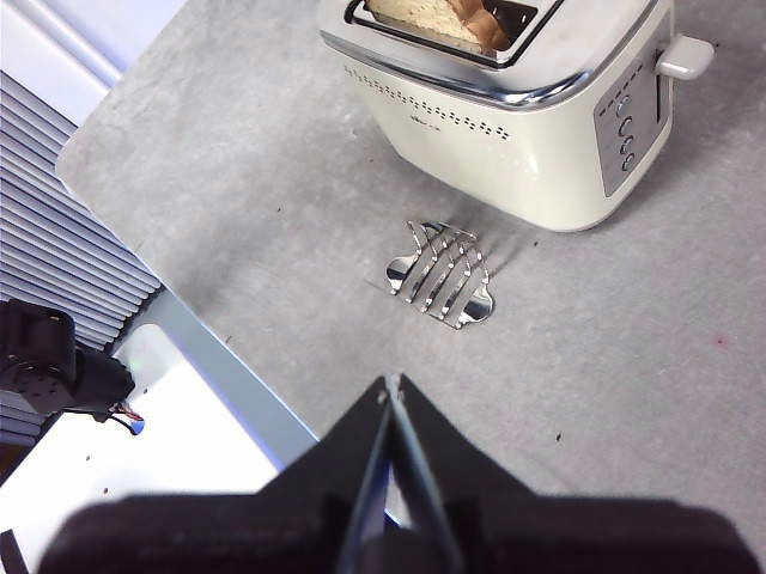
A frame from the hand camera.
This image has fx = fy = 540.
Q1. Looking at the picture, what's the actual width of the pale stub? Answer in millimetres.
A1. 28 millimeters

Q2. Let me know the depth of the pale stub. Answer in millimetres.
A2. 330 millimeters

